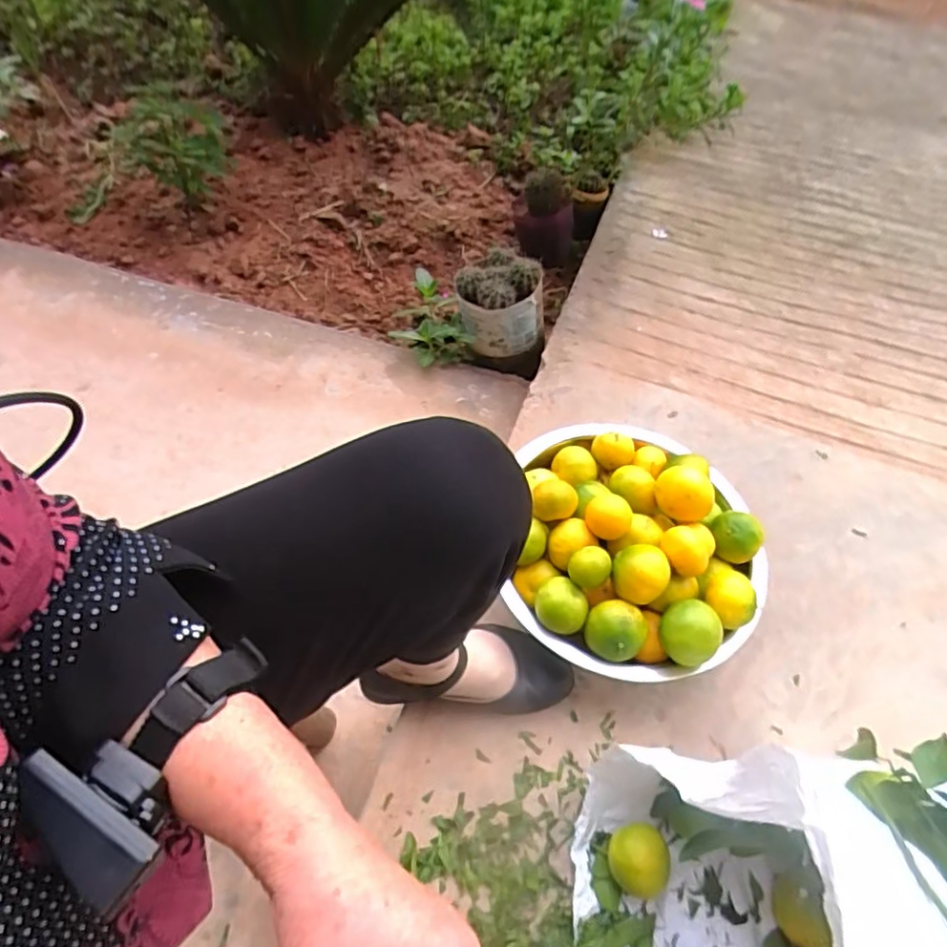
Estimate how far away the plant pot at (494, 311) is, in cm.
110.4
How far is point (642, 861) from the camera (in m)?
0.570
